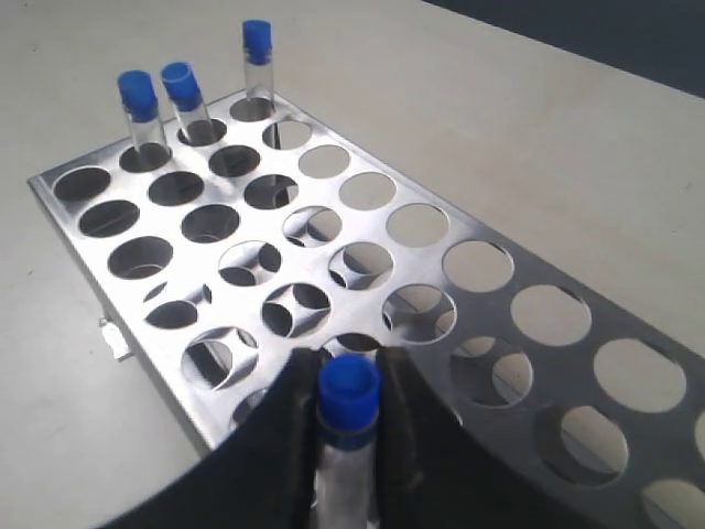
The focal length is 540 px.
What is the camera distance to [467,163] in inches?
13.57

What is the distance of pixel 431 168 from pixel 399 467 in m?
0.28

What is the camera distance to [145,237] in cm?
19.0

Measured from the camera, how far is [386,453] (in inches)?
3.83

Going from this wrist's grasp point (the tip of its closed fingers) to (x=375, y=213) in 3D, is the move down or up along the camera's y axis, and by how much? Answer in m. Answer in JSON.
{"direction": "up", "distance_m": 0.042}

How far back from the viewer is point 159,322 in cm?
16.5

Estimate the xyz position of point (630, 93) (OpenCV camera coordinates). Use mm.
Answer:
(200, -106, 392)

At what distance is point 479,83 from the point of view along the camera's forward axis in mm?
415

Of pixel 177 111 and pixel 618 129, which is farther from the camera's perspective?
pixel 618 129

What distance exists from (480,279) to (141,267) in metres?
0.16

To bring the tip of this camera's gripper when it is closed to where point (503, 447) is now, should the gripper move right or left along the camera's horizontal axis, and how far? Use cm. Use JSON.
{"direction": "right", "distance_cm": 3.6}

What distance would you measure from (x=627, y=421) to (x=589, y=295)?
3.7 cm

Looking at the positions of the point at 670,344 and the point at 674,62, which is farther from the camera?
the point at 674,62

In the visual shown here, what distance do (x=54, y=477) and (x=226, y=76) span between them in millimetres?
323

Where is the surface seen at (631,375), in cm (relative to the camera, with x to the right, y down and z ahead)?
(11.9, 5.7, 23.3)

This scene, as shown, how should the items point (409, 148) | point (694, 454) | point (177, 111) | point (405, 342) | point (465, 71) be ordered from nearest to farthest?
point (694, 454) < point (405, 342) < point (177, 111) < point (409, 148) < point (465, 71)

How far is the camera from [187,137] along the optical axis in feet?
0.74

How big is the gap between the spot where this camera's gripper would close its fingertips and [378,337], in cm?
3.5

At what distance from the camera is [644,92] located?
1.287ft

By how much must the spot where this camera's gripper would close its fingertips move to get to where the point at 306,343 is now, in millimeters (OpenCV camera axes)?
(-12, -3, 34)

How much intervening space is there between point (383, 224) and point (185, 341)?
7.5cm

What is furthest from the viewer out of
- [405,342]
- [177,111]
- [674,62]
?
[674,62]

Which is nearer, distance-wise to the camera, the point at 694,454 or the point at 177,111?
the point at 694,454

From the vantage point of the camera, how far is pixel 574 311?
10.20 inches

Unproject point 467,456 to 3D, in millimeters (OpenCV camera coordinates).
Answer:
(16, 30, 76)

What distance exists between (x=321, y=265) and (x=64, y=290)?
18.0 cm

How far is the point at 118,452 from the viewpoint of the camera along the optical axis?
0.22 metres
